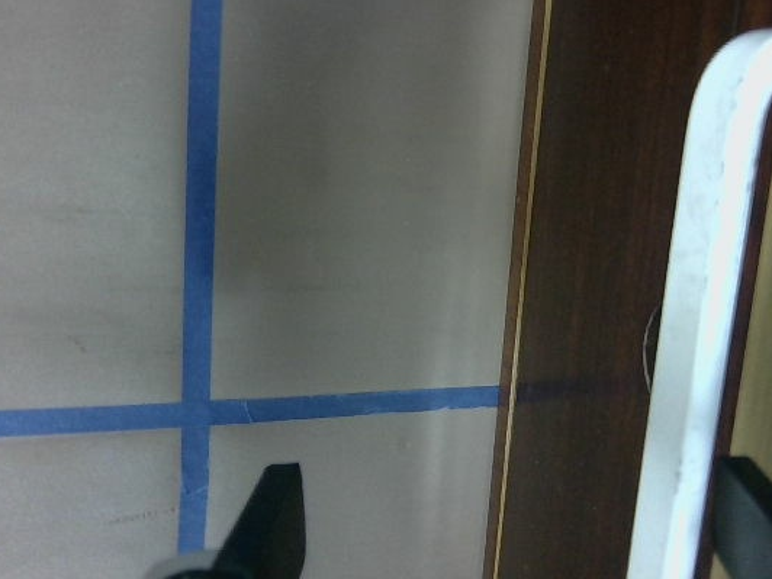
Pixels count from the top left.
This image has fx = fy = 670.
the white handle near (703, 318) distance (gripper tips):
63 mm
